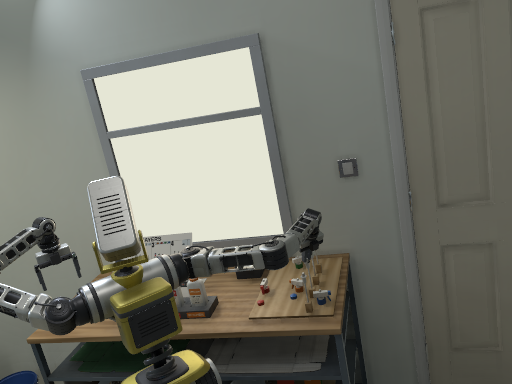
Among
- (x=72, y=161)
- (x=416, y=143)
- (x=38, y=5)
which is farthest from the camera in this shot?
(x=72, y=161)

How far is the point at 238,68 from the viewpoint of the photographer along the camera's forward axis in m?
2.184

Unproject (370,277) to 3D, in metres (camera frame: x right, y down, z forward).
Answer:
(0.560, 0.418, 2.368)

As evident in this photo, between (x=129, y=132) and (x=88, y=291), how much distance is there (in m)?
1.093

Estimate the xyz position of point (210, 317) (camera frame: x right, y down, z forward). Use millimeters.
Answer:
(-188, 520, 2005)

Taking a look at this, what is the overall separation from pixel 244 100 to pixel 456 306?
1.407 meters

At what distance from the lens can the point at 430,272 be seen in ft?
7.521

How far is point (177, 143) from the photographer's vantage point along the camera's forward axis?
2.367 meters

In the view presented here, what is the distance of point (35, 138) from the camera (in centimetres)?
255.7

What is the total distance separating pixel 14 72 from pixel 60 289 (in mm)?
1242

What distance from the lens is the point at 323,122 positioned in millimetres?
2185

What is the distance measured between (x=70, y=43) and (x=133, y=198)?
2.678 ft

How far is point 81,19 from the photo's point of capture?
7.525 feet

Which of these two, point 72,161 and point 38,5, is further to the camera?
point 72,161

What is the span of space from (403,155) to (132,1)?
1409 millimetres

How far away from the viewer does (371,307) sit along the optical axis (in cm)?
241.8

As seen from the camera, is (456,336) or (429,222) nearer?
(429,222)

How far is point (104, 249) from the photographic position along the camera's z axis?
148.0 centimetres

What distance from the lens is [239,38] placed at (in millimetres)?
2124

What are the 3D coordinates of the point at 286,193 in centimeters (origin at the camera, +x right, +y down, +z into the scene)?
(14.5, 0.7, 230.2)

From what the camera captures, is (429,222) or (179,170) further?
(179,170)

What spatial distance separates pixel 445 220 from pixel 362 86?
0.717 meters

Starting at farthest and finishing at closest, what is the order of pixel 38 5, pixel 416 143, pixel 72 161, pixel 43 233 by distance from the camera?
1. pixel 72 161
2. pixel 38 5
3. pixel 416 143
4. pixel 43 233
